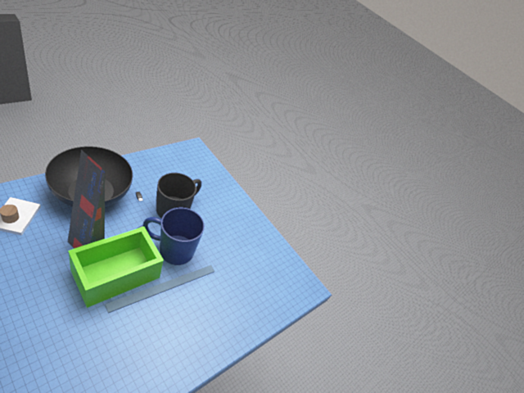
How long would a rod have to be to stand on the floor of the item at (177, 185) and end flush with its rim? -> 6.8 cm
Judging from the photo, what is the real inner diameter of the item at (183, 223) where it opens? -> 7.3 cm
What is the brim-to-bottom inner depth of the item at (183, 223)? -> 7.8 cm
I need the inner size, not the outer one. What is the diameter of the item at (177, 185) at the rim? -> 7.2 cm
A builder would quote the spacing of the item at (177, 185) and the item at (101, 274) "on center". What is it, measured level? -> 18.3 cm
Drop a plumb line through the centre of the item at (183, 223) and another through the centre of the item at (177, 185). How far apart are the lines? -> 10.3 cm
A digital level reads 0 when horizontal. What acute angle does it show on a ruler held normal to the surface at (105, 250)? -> 0°
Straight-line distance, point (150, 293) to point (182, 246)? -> 9.8 cm
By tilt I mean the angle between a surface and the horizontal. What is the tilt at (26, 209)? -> 0°
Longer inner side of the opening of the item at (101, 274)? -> 11.0 cm
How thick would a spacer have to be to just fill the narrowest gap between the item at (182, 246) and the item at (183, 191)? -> 2.7 cm
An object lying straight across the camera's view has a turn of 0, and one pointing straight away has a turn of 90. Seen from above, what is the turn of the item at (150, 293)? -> 33°
